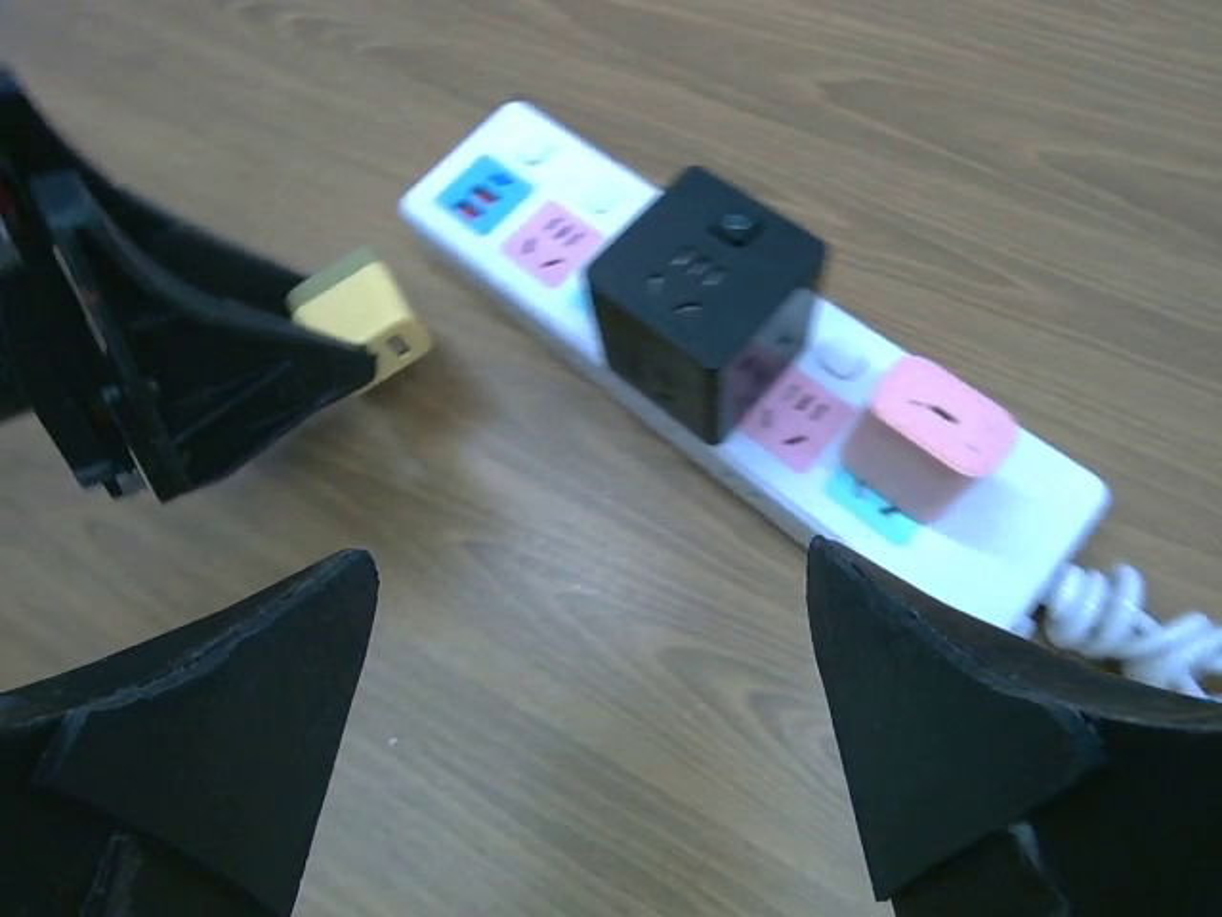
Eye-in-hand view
If the camera's axes are x right, y down, z forward, what are the coordinates of the pink plug relative to the camera, in millimetres?
(94, -10, 226)

Where is the strip located with respect to the camera? Answer as x, y, z in millimetres, with axes x right, y down, z forward.
(146, 14, 256)

What is the camera-relative position of the black cube adapter, in millimetres, with the axes x right, y down, z forward?
(29, -54, 233)

